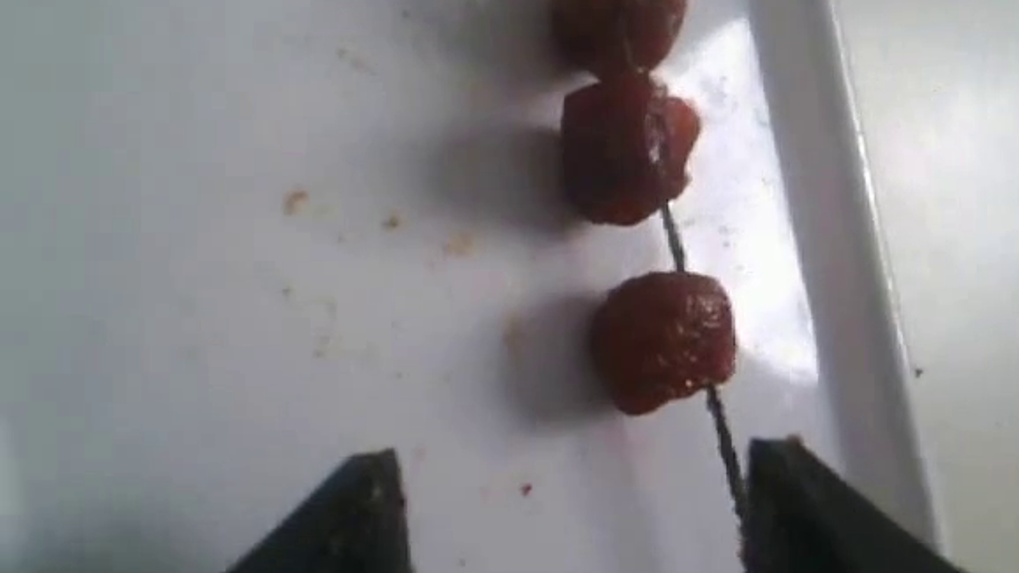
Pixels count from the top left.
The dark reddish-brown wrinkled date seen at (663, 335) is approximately 26 mm in width.
